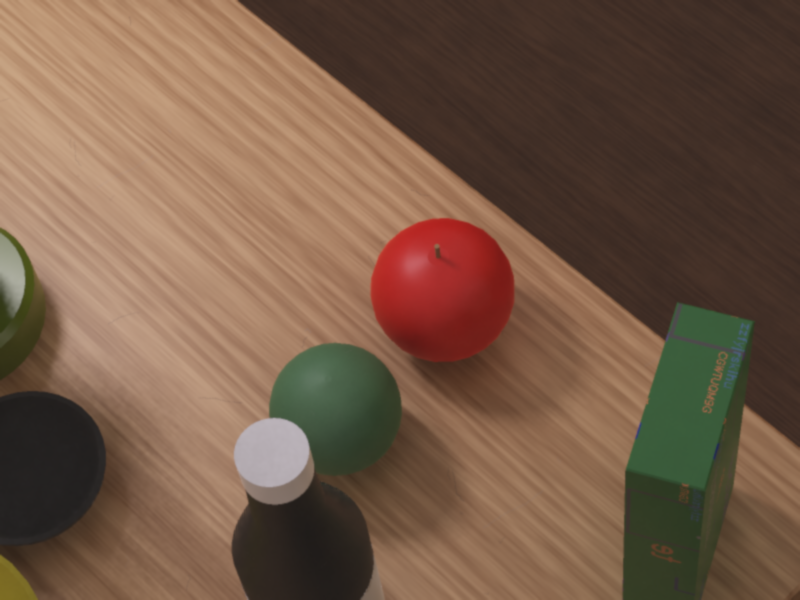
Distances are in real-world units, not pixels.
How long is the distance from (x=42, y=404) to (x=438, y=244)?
22.3 centimetres

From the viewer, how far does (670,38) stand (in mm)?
1972

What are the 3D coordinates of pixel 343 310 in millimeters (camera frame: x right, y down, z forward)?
(-30, 6, 1148)

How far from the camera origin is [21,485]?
3.638 feet

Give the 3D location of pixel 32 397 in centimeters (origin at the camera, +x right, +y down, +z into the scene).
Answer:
(-18.9, 5.0, 111.0)

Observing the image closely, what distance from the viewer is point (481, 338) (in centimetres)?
109.0

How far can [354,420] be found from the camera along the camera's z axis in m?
1.051

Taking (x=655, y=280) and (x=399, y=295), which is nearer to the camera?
(x=399, y=295)

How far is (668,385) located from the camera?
3.009 feet

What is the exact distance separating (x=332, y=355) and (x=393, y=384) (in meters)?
0.035

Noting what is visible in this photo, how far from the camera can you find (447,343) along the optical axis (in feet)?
3.558

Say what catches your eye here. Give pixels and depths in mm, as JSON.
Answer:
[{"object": "box", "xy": [685, 456], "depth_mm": 901}, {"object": "ball", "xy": [339, 405], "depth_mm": 1049}]

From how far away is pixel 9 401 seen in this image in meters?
1.110

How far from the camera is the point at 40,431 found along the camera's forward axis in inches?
44.08

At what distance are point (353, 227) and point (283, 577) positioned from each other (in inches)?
12.12

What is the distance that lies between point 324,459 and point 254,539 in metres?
0.160

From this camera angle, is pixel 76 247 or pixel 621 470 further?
pixel 76 247
